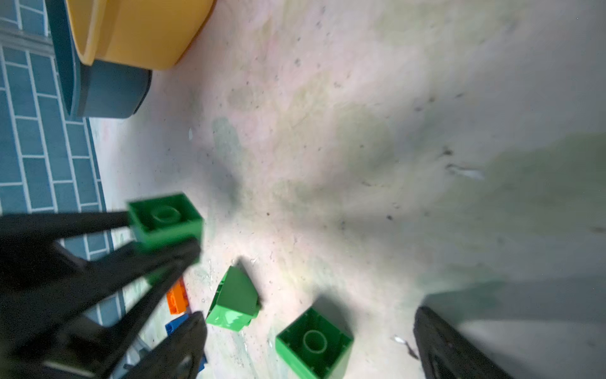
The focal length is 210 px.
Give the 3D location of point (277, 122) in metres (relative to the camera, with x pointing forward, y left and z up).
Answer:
(0.138, 0.019, 0.045)

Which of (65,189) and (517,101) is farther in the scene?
(65,189)

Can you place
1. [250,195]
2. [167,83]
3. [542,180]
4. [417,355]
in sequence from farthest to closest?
[167,83]
[250,195]
[417,355]
[542,180]

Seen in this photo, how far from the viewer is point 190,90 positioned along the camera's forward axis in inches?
8.15

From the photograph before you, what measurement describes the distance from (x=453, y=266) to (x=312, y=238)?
71mm

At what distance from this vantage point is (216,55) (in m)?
0.172

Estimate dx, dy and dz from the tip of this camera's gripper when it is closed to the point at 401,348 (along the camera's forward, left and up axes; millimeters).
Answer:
(8, -46, -17)

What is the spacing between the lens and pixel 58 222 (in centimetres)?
10.6

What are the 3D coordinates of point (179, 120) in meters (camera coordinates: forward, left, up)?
(0.230, 0.138, 0.078)

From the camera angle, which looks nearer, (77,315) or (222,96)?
(77,315)

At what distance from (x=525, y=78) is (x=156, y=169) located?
1.189ft

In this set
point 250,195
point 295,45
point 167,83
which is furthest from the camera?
point 167,83

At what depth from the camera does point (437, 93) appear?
8.3cm

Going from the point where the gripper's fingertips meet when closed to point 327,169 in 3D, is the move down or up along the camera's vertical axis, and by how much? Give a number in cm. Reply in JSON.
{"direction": "up", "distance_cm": 6.5}

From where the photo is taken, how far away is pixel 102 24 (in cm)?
14.2

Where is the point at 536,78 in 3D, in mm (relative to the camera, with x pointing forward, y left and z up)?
(66, -71, 35)

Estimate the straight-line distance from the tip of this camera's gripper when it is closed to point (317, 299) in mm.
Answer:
41

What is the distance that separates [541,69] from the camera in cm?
6.6

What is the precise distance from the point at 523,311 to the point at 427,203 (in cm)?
4.5

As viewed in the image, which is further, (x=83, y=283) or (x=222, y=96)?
(x=222, y=96)

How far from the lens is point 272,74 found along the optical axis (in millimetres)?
136

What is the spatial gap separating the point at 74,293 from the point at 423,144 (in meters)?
0.143

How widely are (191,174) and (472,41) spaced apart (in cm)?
23.9

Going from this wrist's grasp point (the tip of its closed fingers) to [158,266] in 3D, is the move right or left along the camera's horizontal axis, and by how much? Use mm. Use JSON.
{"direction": "left", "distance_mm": 71}

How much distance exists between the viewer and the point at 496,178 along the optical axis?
0.245 feet

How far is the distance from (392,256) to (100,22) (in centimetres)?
22.3

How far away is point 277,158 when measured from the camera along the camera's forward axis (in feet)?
0.466
